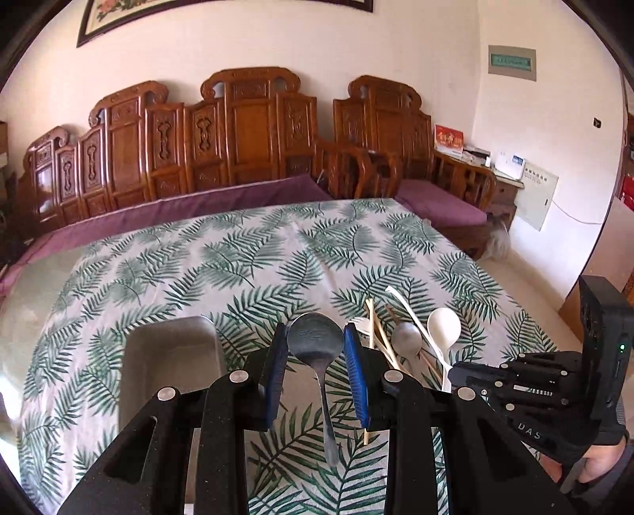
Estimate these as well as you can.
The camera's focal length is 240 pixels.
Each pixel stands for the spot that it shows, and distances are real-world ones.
line length point (x=200, y=242) to point (x=377, y=88):
52.9 in
closer: point (x=437, y=132) or point (x=319, y=233):
point (x=319, y=233)
distance camera to point (x=286, y=262):
17.5 in
